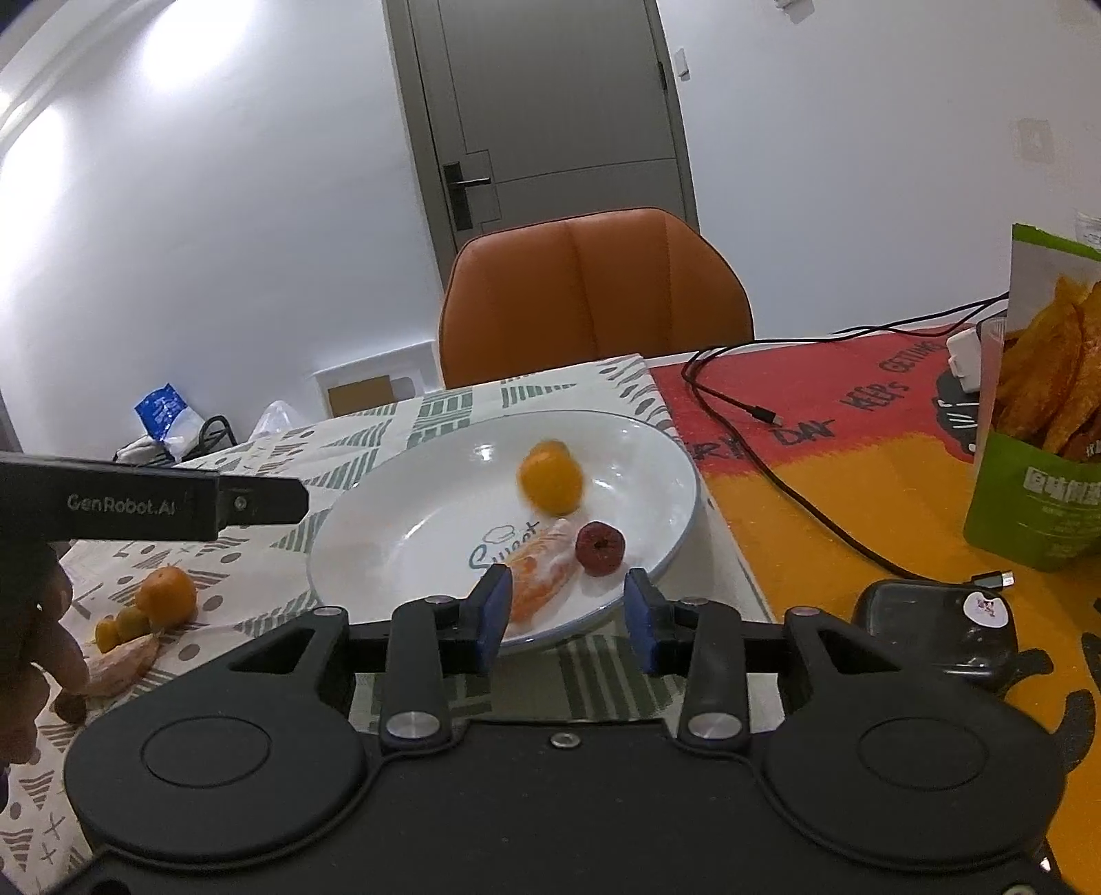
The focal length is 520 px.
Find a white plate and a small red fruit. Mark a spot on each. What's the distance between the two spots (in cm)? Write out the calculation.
White plate: at (441, 511), depth ≈ 32.0 cm
Small red fruit: at (602, 545), depth ≈ 24.0 cm
Difference in the image plane ≈ 9.7 cm
Depth difference = 32.0 - 24.0 = 8.0 cm
Distance = sqrt(difference in the image plane^2 + depth difference^2) = sqrt(9.7^2 + 8.0^2) = 12.6 cm
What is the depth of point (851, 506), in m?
0.267
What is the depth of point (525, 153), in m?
1.473
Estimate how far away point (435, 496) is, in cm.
32.6
